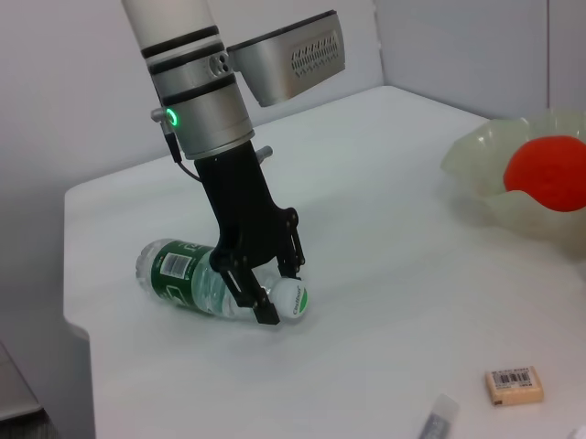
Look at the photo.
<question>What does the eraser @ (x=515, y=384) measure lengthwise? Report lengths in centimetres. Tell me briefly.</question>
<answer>3.4cm.</answer>
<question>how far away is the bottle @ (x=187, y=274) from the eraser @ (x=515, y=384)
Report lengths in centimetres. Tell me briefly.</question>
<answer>Estimated: 28.0cm.</answer>
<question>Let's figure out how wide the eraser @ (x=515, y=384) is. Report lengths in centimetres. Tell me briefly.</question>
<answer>About 2.3cm, judging by the image.</answer>
